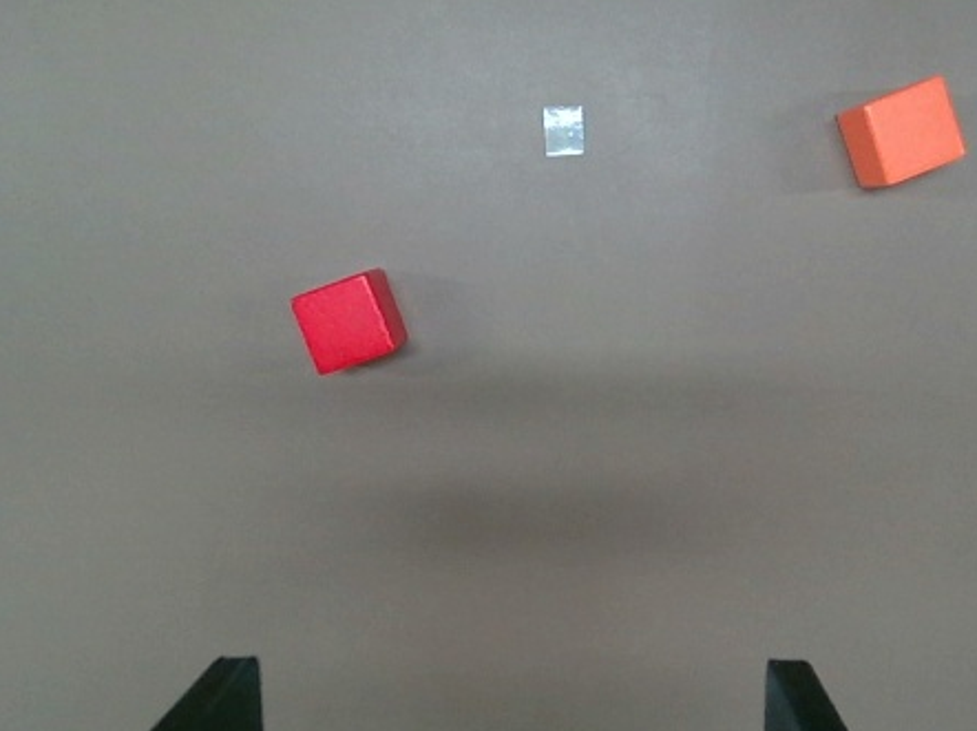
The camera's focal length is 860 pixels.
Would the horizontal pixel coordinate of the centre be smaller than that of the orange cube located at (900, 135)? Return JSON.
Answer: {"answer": "yes"}
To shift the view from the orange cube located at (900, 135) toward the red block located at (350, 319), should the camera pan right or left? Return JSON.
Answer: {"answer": "left"}
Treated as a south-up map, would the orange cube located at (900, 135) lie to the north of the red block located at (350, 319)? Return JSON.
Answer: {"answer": "no"}
